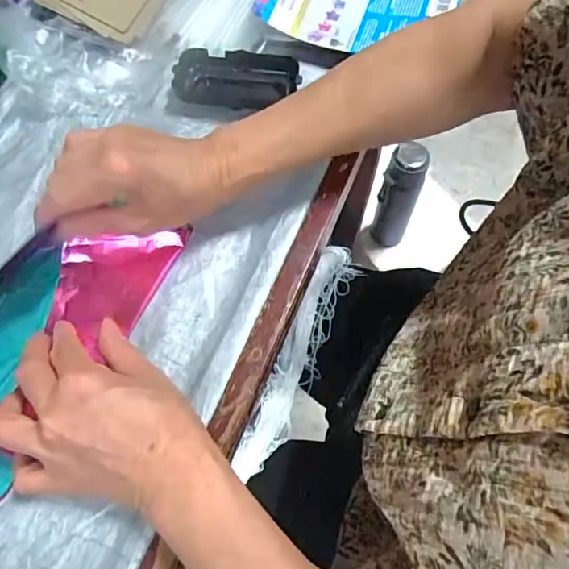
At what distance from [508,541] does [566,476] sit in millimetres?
34

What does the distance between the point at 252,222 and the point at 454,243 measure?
3.264ft

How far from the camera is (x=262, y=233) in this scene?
42.0cm

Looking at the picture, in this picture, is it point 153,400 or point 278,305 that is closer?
point 153,400

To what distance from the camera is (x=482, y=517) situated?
8.37 inches

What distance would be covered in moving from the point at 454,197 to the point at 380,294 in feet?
2.624

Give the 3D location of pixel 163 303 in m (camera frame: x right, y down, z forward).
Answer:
(-0.093, 0.015, 0.397)

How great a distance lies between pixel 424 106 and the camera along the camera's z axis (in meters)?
0.367

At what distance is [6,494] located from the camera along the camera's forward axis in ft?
1.122

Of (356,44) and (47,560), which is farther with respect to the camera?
(356,44)

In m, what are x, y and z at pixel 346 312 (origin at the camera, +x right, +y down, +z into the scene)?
(0.074, 0.034, 0.622)

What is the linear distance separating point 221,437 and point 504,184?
1195mm

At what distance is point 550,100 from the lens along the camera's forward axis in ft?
1.054

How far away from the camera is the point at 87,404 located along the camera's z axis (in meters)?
0.303

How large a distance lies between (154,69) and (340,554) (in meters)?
0.441

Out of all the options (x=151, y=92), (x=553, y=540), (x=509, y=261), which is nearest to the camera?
(x=553, y=540)

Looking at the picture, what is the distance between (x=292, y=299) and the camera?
0.386 metres

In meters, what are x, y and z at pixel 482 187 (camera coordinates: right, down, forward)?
(0.504, -0.247, 1.314)

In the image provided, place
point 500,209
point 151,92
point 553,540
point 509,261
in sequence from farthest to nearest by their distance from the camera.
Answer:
point 151,92, point 500,209, point 509,261, point 553,540

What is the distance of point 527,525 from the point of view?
7.69 inches

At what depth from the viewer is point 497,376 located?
248mm

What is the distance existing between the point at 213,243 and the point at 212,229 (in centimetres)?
1.3

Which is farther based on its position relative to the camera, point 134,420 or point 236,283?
point 236,283
